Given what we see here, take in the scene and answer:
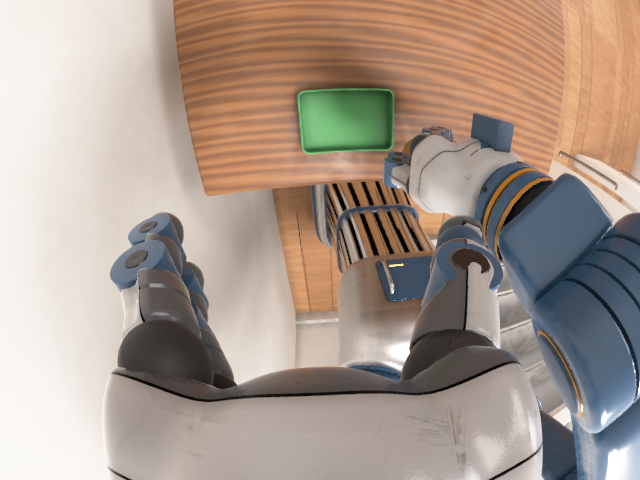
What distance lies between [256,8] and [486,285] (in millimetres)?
380

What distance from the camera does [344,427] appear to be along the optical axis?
26mm

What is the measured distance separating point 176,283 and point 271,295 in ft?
3.436

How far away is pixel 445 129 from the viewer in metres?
0.194

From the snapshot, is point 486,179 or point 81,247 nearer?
point 486,179

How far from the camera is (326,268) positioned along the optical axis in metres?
1.607

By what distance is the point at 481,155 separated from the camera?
123 millimetres

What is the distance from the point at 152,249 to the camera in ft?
0.230

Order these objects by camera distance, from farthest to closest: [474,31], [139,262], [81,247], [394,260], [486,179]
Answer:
1. [394,260]
2. [474,31]
3. [81,247]
4. [486,179]
5. [139,262]

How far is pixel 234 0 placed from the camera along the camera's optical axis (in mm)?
204

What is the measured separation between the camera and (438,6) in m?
0.210

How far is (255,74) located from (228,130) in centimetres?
9.0

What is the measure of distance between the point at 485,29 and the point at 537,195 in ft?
1.199

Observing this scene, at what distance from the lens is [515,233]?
3.44 inches

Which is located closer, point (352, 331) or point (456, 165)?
point (456, 165)

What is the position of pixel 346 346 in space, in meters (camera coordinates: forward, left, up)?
(0.465, -0.053, -0.215)

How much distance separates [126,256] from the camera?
68 mm

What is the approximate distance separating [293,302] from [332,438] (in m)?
1.831

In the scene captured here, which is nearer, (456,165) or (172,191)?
(456,165)

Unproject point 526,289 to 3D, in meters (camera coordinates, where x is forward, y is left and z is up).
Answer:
(0.081, -0.092, -0.022)

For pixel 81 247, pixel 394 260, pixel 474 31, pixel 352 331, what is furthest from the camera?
pixel 394 260

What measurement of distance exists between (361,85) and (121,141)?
324 millimetres

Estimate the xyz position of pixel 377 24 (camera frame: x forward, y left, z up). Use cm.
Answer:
(23.6, -7.7, 29.0)
